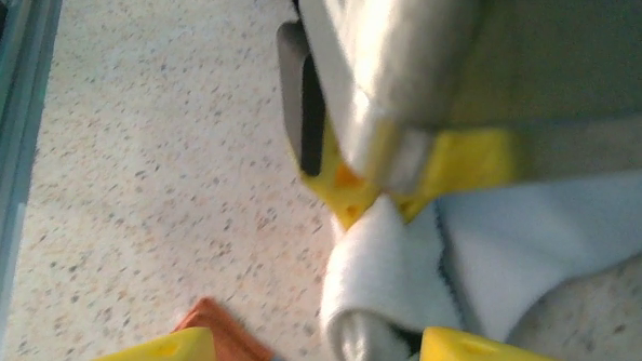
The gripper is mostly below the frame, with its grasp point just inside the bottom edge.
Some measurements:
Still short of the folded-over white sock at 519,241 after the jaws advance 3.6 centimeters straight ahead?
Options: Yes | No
Yes
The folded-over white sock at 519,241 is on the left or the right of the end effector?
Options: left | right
right
